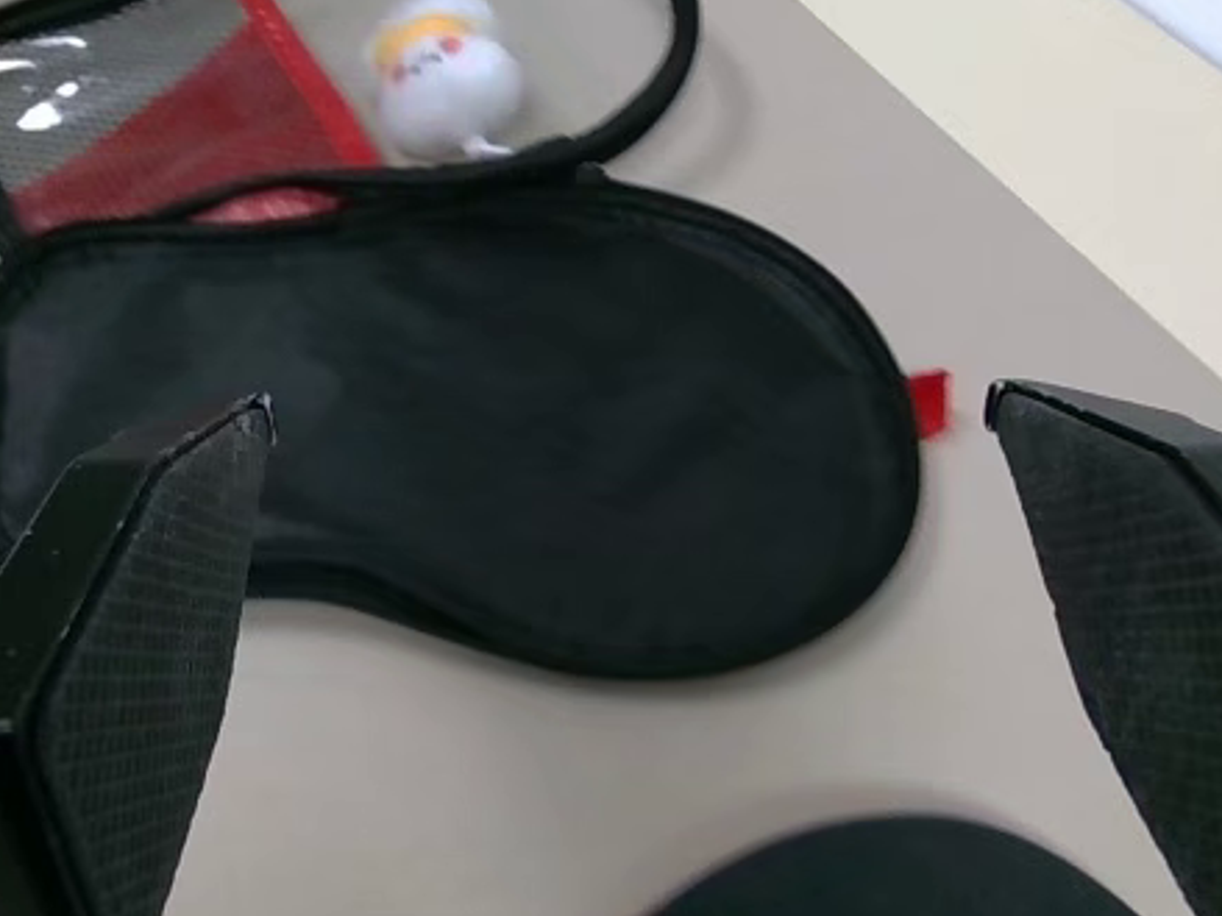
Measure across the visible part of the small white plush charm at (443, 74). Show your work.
Real span ≈ 4.6 cm
Edge pixels: (381, 77), (520, 71)
Span in the image = √((520 - 381)² + (77 - 71)²) = 139 px
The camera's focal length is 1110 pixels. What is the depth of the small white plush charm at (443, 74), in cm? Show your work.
Depth = focal length · real span / span in the image = 1110 · 4.6 / 139 = 36.7 cm
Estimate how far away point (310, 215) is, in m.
0.318
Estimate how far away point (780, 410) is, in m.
0.316
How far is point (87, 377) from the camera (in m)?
0.283
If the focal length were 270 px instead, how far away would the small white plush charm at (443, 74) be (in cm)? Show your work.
Depth = focal length · real span / span in the image = 270 · 4.6 / 139 = 8.9 cm
